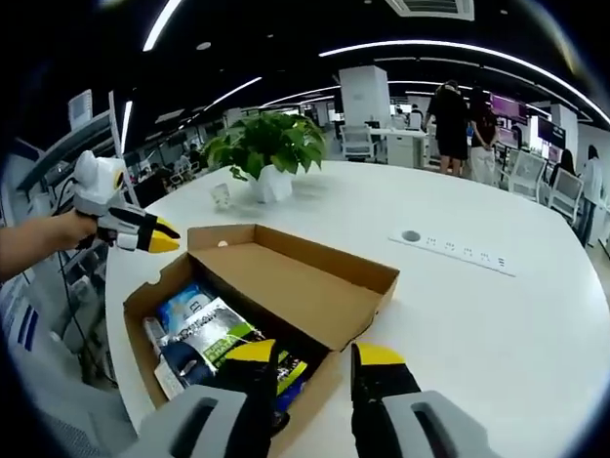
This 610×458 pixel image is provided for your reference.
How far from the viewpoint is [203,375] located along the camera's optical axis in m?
0.147

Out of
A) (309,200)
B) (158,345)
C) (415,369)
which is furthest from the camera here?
(309,200)

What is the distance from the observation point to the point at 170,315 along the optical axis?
260 millimetres

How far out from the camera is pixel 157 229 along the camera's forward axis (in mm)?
256

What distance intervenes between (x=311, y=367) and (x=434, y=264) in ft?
0.924

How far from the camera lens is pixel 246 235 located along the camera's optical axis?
41.2cm

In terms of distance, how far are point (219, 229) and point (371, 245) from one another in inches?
11.60

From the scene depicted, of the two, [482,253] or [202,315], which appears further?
[482,253]

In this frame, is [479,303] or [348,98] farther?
[348,98]

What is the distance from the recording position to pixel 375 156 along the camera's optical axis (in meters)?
3.032

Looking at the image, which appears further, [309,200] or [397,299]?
[309,200]

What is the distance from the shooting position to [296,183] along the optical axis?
2.742 feet

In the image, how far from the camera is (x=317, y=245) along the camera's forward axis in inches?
13.00

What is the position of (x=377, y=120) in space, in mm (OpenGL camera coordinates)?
(1774, 2777, -4472)

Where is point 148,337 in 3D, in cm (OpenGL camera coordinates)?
(-23.6, -15.3, -20.9)

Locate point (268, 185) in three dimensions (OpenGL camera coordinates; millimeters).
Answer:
(-115, 141, -642)

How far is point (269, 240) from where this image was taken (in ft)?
1.305

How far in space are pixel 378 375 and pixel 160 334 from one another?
304 mm

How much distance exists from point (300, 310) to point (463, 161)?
278.8 cm

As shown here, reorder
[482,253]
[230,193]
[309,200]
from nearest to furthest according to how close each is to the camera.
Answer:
[482,253], [309,200], [230,193]

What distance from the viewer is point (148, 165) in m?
4.626

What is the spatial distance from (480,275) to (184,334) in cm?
46.5

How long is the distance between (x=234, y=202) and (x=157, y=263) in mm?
378
